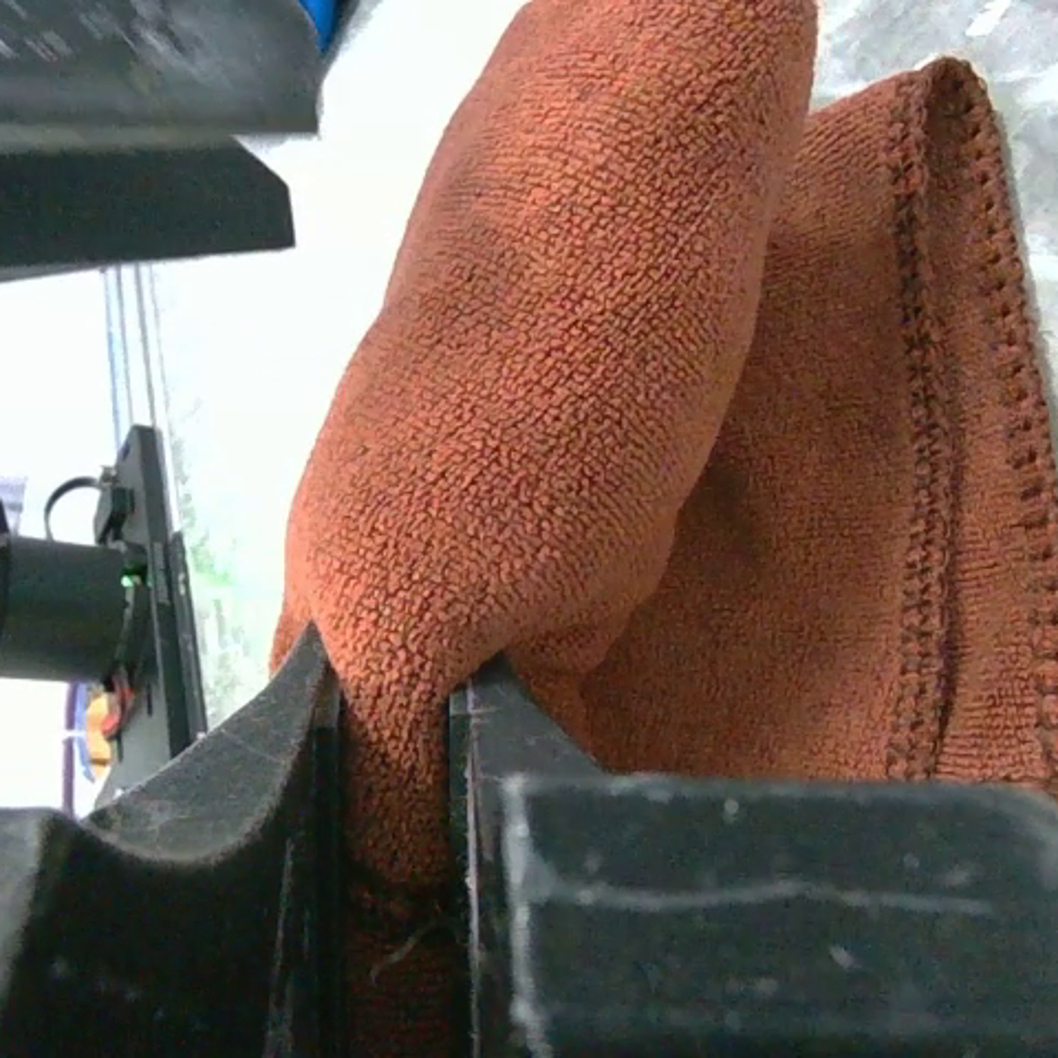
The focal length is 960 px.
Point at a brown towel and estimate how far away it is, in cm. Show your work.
Pixel: (682, 474)
Endpoints: (288, 559), (1047, 434)
Apparent size = √((1047 − 288)² + (559 − 434)²) = 769 px
Actual size ≈ 10.6 cm
Depth = focal length × actual size ÷ apparent size = 960 × 10.6 ÷ 769 = 13.2 cm
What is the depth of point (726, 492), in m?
0.17
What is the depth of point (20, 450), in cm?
69.7
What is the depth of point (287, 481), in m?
0.34
